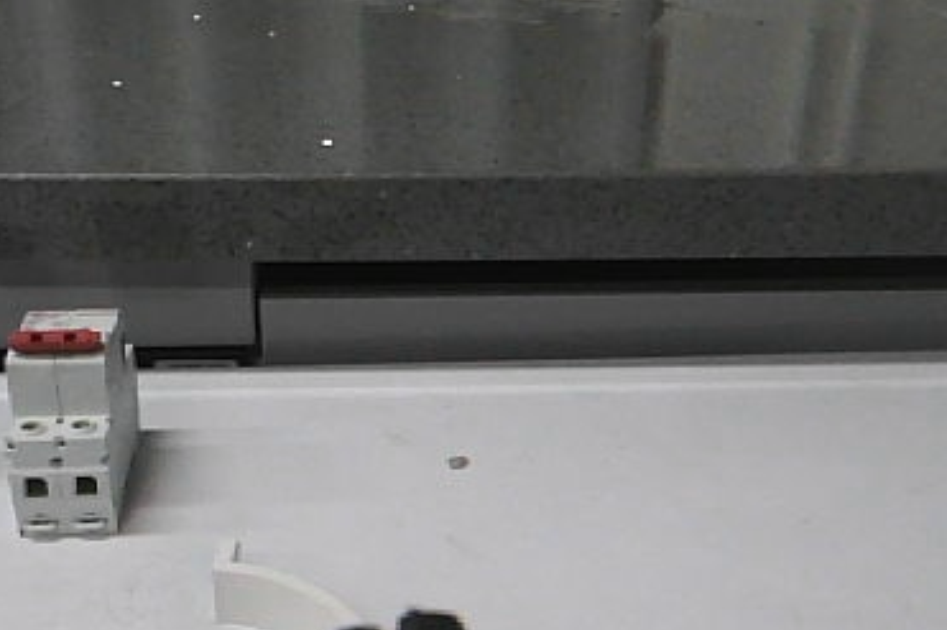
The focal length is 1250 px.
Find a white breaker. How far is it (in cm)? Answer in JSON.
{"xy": [70, 366], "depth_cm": 43.7}
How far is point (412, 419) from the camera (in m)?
0.535
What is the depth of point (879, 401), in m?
0.552
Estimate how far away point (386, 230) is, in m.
0.533
